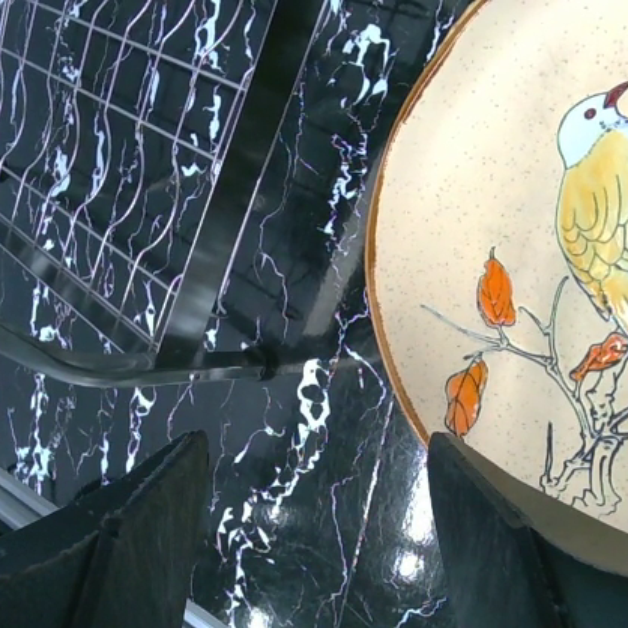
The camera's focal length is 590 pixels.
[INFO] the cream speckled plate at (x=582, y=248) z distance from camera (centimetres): 19.3
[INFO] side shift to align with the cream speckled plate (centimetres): 8.8 to the right
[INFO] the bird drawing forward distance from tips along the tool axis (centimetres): 7.4
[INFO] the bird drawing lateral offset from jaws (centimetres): 9.7 to the right
